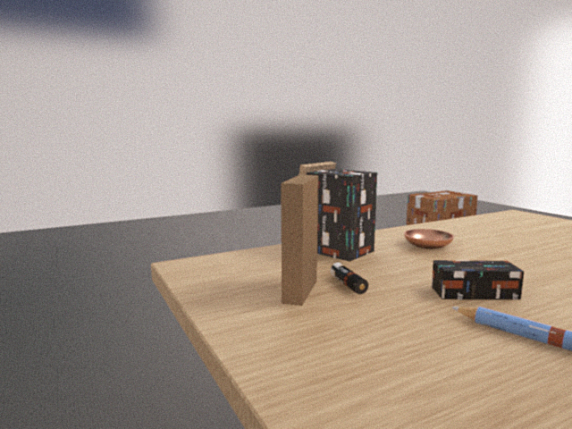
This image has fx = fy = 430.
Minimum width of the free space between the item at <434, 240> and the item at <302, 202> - 230 mm
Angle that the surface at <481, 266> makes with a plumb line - 89 degrees
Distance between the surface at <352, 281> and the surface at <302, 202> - 134 mm
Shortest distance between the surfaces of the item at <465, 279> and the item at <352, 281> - 87 mm
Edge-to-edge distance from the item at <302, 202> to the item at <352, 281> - 24 mm
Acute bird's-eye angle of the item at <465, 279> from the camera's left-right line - 1 degree
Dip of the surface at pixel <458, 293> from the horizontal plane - 90 degrees
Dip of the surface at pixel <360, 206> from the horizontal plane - 90 degrees
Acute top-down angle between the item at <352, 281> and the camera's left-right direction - 70 degrees
